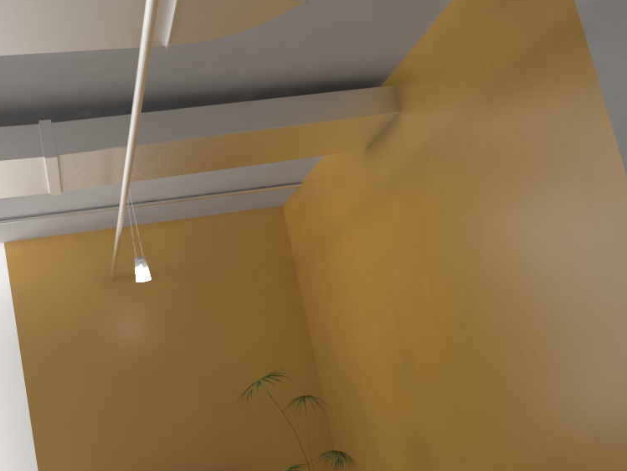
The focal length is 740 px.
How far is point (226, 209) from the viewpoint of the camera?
36.2 feet

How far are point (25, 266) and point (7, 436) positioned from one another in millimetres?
2367

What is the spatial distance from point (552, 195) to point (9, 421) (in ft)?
26.5

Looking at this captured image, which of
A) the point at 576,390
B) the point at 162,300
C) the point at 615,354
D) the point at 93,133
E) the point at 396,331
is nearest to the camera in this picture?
the point at 615,354

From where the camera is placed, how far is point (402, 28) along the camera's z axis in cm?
651

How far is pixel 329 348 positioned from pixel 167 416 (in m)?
2.44

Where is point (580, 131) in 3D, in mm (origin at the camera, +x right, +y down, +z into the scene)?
(1765, -687, 4963)

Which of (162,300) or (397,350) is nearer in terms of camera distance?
(397,350)

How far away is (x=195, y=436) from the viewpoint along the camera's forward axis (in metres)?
10.2

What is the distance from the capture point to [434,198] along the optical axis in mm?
6945

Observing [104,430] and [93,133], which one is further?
[104,430]

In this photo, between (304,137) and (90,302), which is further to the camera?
(90,302)

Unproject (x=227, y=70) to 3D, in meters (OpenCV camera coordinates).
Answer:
(-0.76, -1.44, 6.57)

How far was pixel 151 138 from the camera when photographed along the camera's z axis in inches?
258

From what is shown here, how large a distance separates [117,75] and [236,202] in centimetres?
465

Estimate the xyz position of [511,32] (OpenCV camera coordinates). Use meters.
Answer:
(1.45, -1.48, 5.52)

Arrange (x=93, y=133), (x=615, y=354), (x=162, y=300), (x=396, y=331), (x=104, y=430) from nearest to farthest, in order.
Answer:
(x=615, y=354), (x=93, y=133), (x=396, y=331), (x=104, y=430), (x=162, y=300)

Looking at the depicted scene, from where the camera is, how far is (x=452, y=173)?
6576 mm

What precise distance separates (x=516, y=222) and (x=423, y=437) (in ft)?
10.1

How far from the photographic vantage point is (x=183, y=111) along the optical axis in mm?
6708

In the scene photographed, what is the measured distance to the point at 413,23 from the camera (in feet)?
21.3

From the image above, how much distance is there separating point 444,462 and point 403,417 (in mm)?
889

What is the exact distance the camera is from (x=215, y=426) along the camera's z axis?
407 inches
